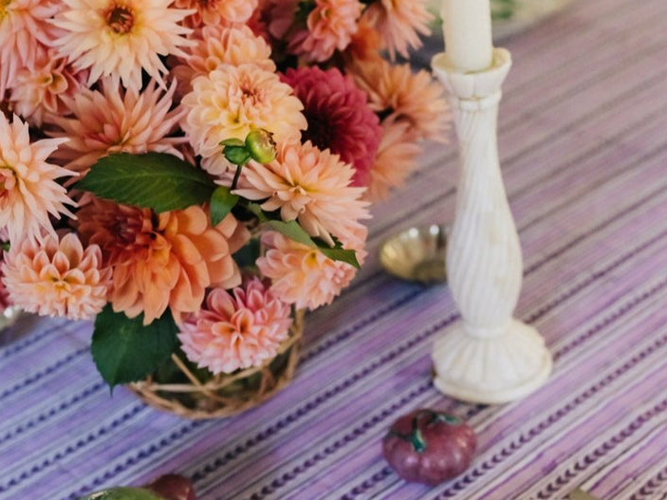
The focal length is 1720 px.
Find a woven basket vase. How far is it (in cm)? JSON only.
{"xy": [223, 384], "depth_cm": 120.5}
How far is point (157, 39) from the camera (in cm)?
103.9
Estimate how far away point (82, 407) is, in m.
1.287
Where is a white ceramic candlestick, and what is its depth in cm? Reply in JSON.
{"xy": [484, 258], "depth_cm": 118.7}
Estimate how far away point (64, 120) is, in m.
1.058
